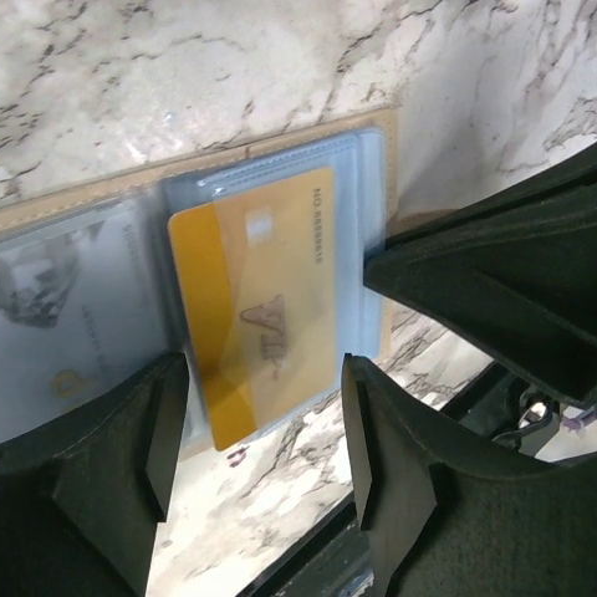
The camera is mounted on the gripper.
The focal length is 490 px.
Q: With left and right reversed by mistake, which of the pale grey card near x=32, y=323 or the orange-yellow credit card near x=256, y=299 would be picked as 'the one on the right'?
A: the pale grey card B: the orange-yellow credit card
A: A
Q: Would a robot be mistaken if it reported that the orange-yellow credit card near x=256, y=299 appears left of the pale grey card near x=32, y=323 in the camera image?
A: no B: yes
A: B
